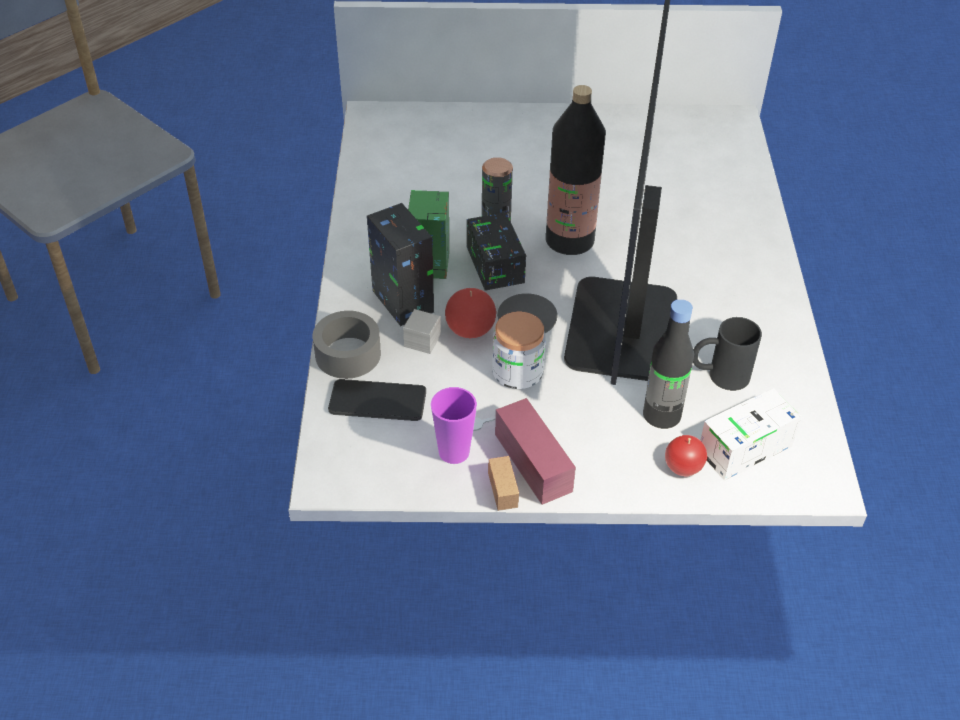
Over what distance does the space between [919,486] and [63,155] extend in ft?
7.097

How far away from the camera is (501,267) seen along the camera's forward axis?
1985mm

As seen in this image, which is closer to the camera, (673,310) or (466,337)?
(673,310)

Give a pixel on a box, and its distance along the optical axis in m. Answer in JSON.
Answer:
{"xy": [749, 433], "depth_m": 1.707}

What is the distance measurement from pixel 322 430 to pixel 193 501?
1010 mm

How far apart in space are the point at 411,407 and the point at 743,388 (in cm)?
52.4

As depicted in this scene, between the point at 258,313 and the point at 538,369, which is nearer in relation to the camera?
the point at 538,369

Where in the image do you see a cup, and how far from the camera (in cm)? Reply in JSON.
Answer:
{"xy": [453, 431], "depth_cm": 168.9}

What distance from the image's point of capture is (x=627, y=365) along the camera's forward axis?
188.4cm

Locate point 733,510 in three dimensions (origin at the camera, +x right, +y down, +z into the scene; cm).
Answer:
(36.5, 21.7, 170.2)

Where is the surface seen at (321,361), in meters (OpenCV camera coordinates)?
(-0.250, 0.002, 1.866)

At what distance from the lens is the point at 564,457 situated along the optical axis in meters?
1.691

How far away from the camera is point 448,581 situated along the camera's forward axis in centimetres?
255.4

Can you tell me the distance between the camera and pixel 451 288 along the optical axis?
2.018 metres

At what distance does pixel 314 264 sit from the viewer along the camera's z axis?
3250 mm

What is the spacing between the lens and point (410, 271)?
1.880 meters

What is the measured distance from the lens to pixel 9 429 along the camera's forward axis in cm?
283.6

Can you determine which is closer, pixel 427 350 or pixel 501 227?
pixel 427 350

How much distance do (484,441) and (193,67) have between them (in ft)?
8.436
